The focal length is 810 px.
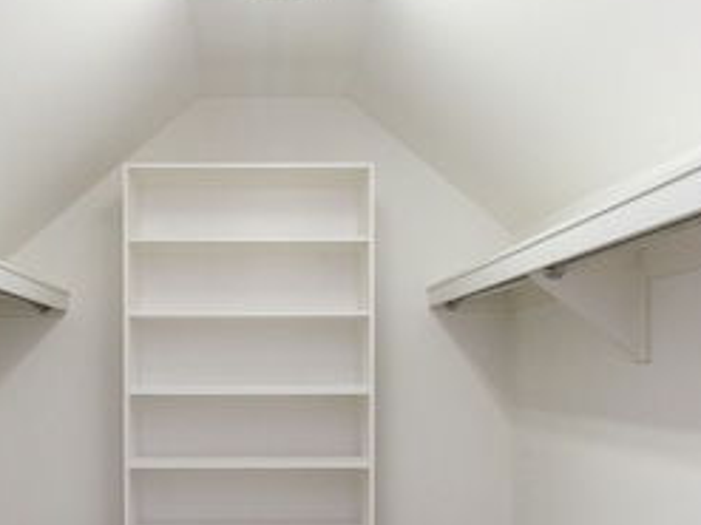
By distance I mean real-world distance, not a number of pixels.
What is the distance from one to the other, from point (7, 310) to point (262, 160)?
1.34 meters

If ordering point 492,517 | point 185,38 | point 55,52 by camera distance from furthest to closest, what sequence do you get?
point 492,517, point 185,38, point 55,52

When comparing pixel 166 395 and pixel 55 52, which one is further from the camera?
pixel 166 395

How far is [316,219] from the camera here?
367cm

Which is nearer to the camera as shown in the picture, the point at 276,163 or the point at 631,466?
the point at 631,466

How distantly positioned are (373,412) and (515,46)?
4.87 feet

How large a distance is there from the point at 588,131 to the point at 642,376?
756mm

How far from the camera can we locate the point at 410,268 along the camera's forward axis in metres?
3.79

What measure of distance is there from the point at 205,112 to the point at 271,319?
3.28 ft

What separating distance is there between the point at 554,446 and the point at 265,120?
189 centimetres

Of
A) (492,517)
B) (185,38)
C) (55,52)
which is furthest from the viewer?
(492,517)

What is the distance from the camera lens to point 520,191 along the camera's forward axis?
10.9 ft

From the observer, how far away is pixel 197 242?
10.6 feet

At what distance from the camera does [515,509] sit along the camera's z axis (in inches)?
144

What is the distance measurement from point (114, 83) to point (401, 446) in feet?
6.46

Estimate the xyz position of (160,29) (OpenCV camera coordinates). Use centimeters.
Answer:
(-66, -79, 284)

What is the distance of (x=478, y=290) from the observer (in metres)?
3.04

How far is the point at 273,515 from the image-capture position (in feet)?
11.4

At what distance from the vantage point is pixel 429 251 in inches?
150

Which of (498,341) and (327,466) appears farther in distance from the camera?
(498,341)

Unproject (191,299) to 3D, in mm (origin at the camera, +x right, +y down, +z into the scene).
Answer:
(-717, 170, 3557)

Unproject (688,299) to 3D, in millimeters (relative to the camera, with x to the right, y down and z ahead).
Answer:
(912, 117, 2389)

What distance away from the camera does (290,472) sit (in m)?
3.52
